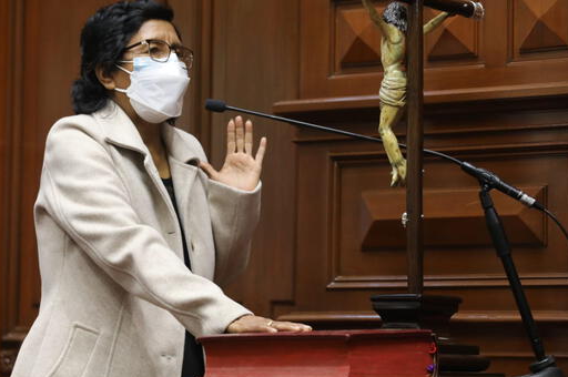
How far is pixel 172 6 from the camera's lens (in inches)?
317

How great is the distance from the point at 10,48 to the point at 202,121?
115cm

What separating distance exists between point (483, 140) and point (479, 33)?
32cm

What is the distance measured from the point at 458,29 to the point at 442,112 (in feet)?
0.83

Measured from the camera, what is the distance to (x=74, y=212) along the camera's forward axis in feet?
14.7

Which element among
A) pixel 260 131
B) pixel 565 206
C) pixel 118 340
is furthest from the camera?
pixel 260 131

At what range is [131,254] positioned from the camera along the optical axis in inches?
168

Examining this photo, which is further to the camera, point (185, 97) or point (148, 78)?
point (185, 97)

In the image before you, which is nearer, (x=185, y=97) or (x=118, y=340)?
(x=118, y=340)

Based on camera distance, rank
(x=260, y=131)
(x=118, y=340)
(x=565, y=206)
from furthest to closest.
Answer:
(x=260, y=131)
(x=565, y=206)
(x=118, y=340)

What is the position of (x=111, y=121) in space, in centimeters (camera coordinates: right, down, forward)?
(-38, -15, 500)

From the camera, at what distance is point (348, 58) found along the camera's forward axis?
7.15 metres

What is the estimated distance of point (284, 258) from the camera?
292 inches

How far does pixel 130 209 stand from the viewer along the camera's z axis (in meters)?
4.48

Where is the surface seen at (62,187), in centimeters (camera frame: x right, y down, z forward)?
(-44, 0, 460)

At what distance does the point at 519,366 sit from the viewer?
6405mm

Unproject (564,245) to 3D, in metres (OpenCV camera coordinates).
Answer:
(0.77, 0.16, 6.30)

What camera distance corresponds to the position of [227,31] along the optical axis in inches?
308

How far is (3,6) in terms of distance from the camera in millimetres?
8757

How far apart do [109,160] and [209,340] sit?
4.34ft

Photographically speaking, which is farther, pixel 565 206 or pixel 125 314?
pixel 565 206

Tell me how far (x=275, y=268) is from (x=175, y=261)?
3231 millimetres

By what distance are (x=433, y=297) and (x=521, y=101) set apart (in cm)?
231
